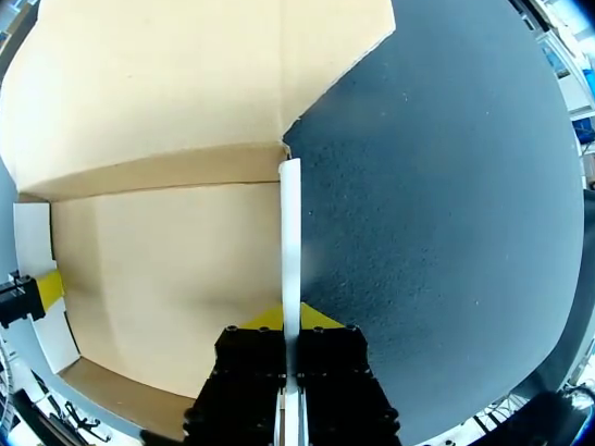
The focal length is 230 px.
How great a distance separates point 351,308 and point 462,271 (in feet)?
0.247

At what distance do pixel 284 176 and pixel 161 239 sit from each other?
7.3 cm

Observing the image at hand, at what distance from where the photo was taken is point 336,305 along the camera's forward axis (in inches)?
4.32

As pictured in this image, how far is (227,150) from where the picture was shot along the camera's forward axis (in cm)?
9.1

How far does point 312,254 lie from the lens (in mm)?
108

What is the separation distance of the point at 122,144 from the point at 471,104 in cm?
21.9

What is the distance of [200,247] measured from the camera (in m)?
0.099

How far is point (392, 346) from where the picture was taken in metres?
0.112

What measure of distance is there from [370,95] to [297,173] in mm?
78

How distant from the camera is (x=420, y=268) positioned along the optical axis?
11.1 centimetres

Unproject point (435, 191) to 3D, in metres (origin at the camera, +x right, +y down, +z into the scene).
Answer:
(0.076, -0.017, 0.109)

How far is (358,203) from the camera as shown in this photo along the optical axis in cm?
10.8

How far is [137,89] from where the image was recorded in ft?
0.303

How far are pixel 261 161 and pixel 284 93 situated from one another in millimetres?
36

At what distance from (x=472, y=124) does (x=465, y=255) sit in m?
0.086

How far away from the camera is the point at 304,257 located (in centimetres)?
10.8

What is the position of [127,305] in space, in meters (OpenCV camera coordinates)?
(-0.097, 0.047, 0.099)

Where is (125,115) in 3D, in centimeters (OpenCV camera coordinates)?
(-9.7, -6.1, 9.2)
